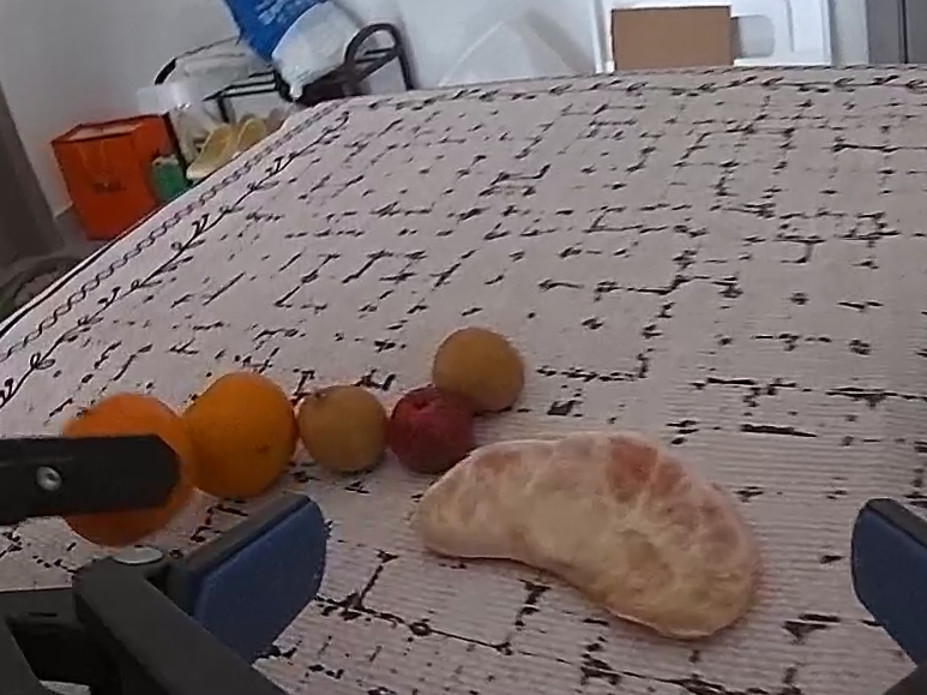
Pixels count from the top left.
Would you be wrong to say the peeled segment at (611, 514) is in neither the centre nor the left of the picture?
no
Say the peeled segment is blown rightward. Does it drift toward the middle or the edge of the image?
the edge
